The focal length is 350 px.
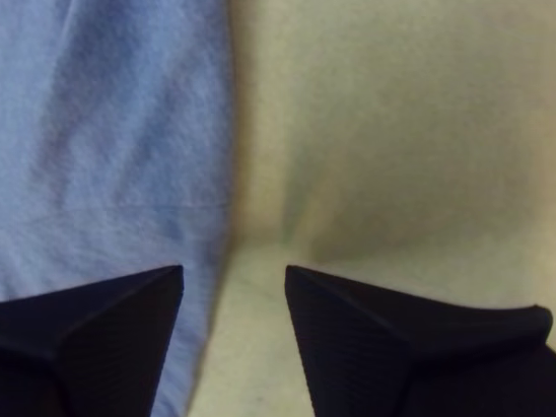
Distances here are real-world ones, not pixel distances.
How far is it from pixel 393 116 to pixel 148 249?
0.102 metres

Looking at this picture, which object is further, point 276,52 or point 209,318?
point 209,318

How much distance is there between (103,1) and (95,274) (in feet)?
0.370

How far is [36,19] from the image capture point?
0.103m

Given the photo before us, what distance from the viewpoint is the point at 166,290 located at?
0.090 meters

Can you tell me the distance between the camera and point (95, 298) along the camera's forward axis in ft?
0.200

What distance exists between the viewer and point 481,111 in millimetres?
106

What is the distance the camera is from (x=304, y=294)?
9.3cm

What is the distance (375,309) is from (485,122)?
0.087 m

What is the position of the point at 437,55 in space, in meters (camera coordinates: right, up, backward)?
(0.056, 0.050, -0.101)

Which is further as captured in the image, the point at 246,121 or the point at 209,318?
the point at 209,318

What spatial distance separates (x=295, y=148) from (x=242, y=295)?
0.059m

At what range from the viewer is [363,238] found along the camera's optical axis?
0.122m

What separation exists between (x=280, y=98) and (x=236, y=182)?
0.032 meters

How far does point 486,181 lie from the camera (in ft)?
0.370

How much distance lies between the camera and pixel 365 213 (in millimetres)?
119

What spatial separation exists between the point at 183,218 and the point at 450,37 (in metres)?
0.116

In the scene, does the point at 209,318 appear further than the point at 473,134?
Yes

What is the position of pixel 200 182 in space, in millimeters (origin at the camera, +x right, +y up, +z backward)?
(-27, 9, -119)

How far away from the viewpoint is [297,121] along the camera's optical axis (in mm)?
111

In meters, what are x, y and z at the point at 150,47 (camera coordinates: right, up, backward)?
(-0.043, 0.056, -0.106)
